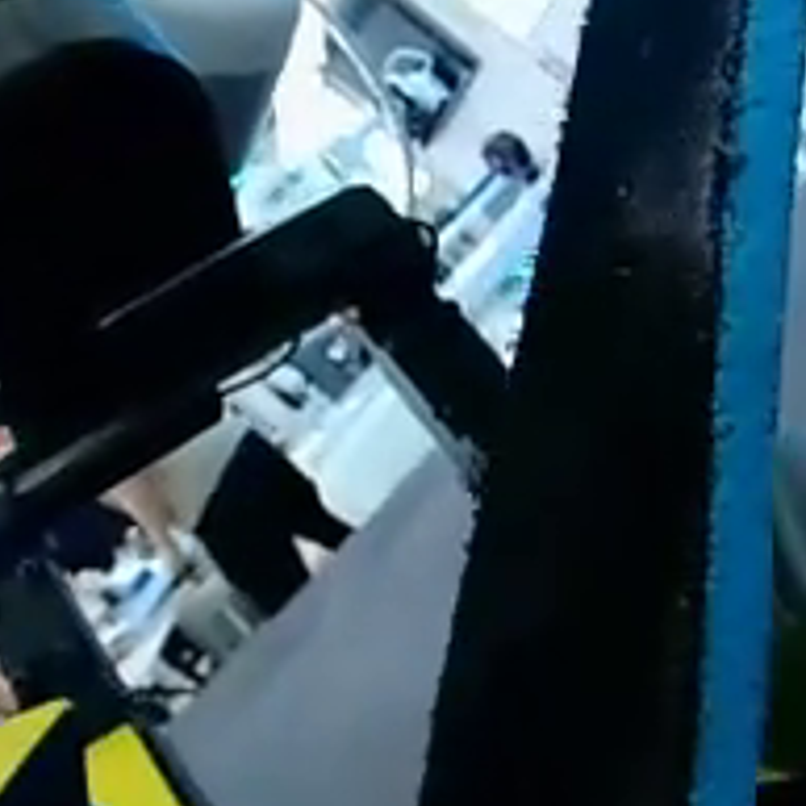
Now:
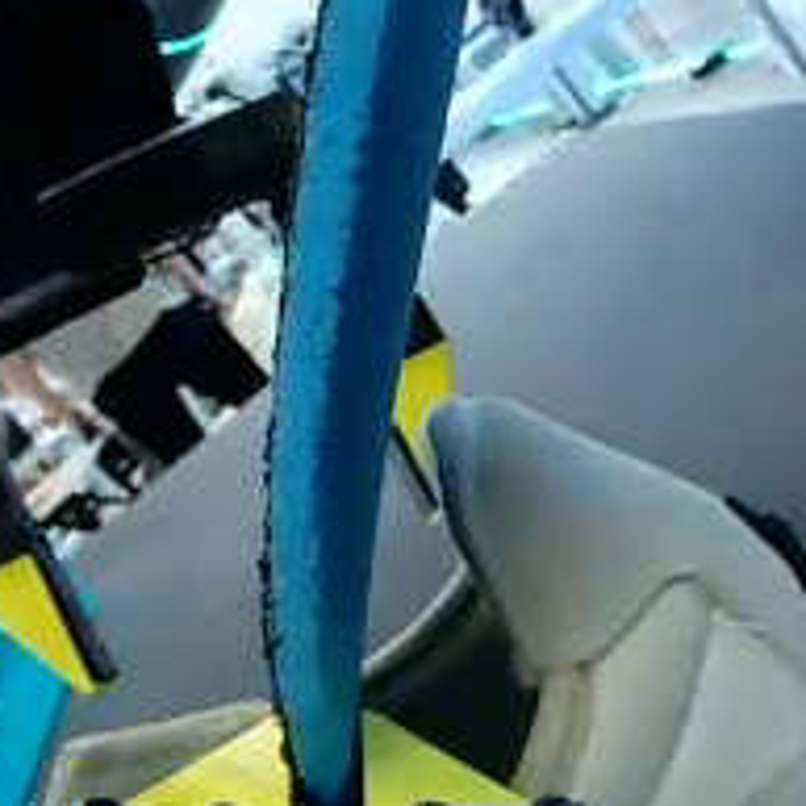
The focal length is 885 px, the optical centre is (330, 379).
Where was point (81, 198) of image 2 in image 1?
[145, 321]
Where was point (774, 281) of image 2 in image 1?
out of view
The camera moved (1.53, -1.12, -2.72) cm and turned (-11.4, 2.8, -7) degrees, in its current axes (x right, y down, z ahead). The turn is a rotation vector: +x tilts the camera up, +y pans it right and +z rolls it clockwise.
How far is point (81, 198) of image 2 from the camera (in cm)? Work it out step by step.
In image 1: (145, 321)
Lens distortion: too large to triangulate
Depth by eye: about 20.4 cm
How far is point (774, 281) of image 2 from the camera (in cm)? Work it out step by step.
In image 1: out of view, so can't triangulate
Depth by eye: about 34.8 cm
